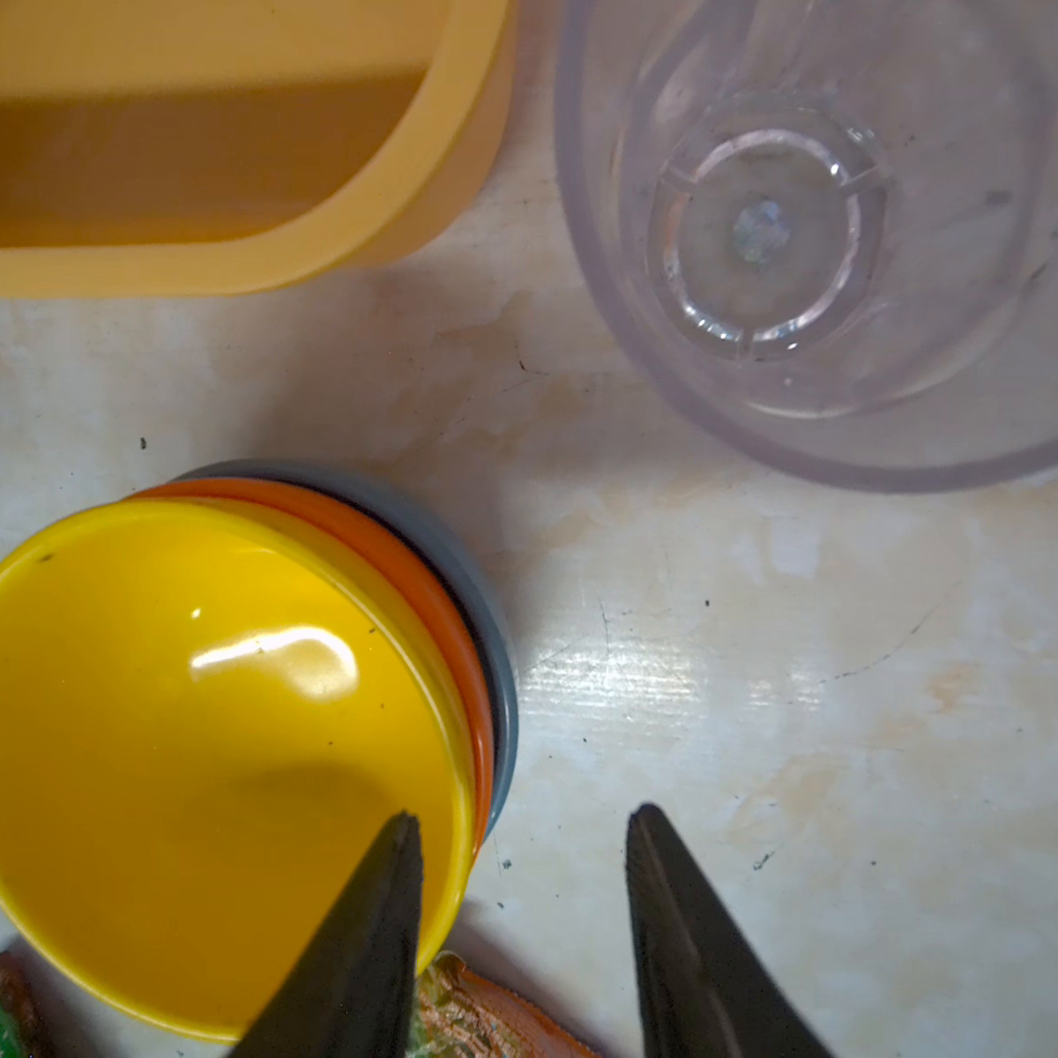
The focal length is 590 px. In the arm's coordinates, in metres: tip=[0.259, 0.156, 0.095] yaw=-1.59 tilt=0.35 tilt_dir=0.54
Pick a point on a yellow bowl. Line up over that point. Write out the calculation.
Yellow bowl: pixel (196, 725)
Where the gripper would land: (571, 630)
Error right in the image ≈ -0.090 m
Error up in the image ≈ -0.012 m
Image right, in the arm's axes = (cos(yaw), sin(yaw)) = (cos(-1.59), sin(-1.59)) = (-0.019, -1.000)
Image up, in the arm's axes = (-sin(yaw), cos(yaw)) = (1.000, -0.019)
Move = error right × image right + error up × image up = -0.090 × (-0.019, -1.000) + (-0.012) × (1.000, -0.019) = (-0.010, 0.090) m
Goal = tip + move = (0.259, 0.156) + (-0.010, 0.090) = (0.249, 0.246) m
Distance to move = √((-0.010)² + 0.090²) = 0.091 m
Lined up to begin with (within 0.02 m)? 0.091 ≥ 0.02, so no
